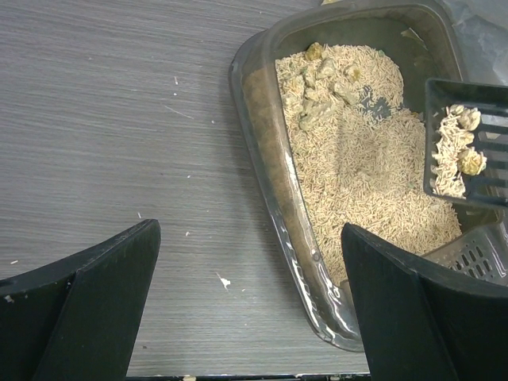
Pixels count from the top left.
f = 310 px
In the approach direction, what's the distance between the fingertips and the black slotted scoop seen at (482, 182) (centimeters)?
Something like 7.8cm.
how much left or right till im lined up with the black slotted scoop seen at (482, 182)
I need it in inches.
Roughly 7.2in right.
